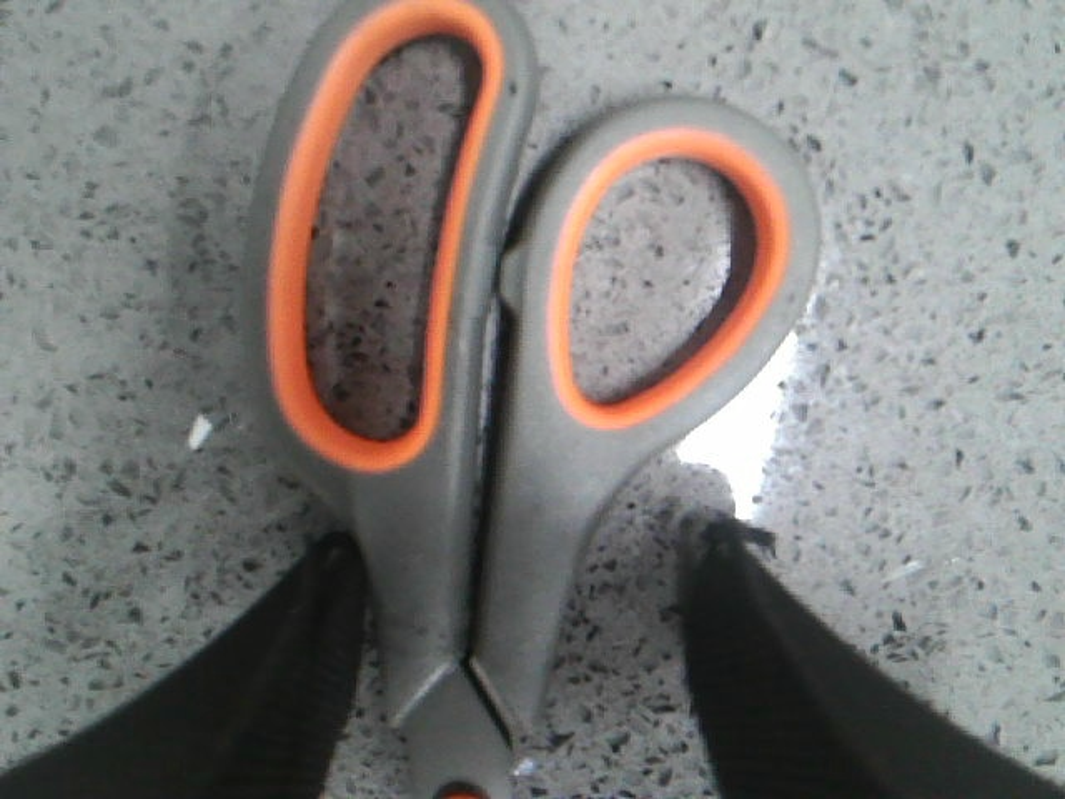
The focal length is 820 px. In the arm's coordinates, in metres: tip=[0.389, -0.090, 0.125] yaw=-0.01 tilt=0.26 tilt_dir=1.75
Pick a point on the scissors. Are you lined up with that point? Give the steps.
Scissors: pixel (485, 501)
Where the gripper would land: (530, 597)
Gap right in the picture ≈ -0.006 m
Gap up in the picture ≈ 0.014 m
Picture right, in the arm's axes = (cos(yaw), sin(yaw)) = (cos(-0.01), sin(-0.01)) = (1.000, -0.010)
Picture up, in the arm's axes = (-sin(yaw), cos(yaw)) = (0.010, 1.000)
Move = gap right × picture right + gap up × picture up = -0.006 × (1.000, -0.010) + 0.014 × (0.010, 1.000) = (-0.006, 0.014) m
Goal = tip + move = (0.389, -0.090) + (-0.006, 0.014) = (0.383, -0.076) m
Distance to move = √((-0.006)² + 0.014²) = 0.015 m
Lined up (within 0.02 m)? 0.015 < 0.02, so yes
